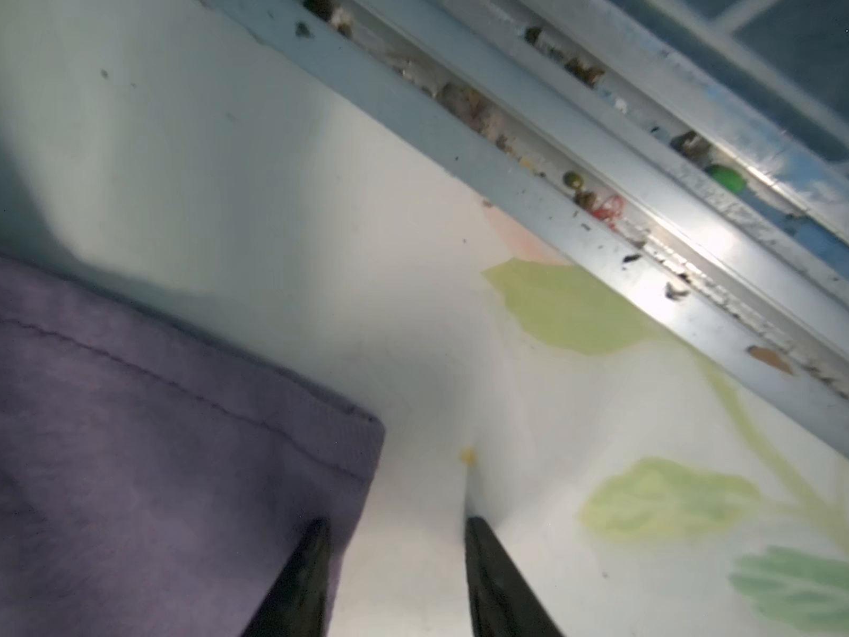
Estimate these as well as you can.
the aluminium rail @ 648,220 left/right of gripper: right
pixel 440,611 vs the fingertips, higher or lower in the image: lower
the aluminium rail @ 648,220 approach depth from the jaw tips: 42 mm
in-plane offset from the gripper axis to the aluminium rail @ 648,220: right: 74 mm, then up: 68 mm
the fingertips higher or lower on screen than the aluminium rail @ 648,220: lower
